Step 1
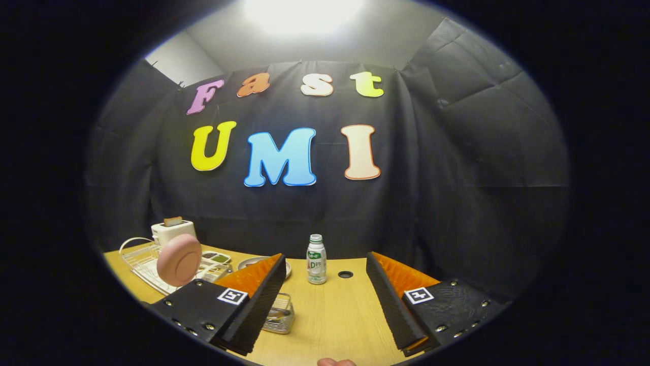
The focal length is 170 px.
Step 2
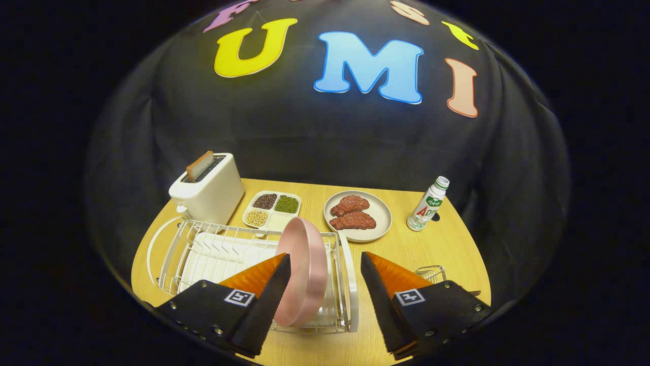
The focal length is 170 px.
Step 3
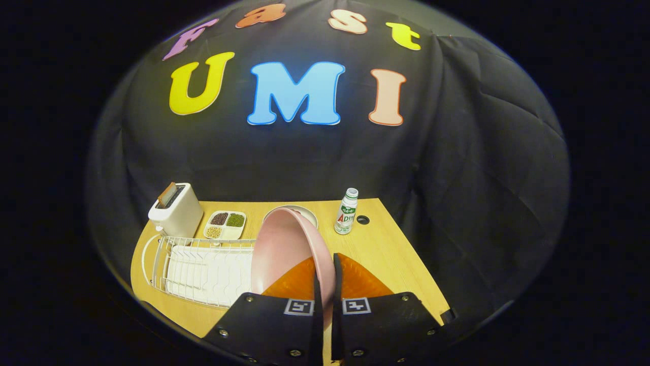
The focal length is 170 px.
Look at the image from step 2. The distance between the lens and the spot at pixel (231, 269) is 28.9 cm.
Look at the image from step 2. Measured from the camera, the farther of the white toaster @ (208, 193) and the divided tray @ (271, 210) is the divided tray.
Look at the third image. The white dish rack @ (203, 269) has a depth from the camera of 33.5 cm.
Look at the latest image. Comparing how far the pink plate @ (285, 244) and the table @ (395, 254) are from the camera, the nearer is the pink plate.
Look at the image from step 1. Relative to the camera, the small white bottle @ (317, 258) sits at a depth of 43.6 cm.
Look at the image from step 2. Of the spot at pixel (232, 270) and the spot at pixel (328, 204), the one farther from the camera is the spot at pixel (328, 204).
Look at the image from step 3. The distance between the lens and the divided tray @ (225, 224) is 51.4 cm.
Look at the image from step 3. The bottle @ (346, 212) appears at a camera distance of 51.0 cm.
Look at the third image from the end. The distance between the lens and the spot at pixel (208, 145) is 69.6 cm.
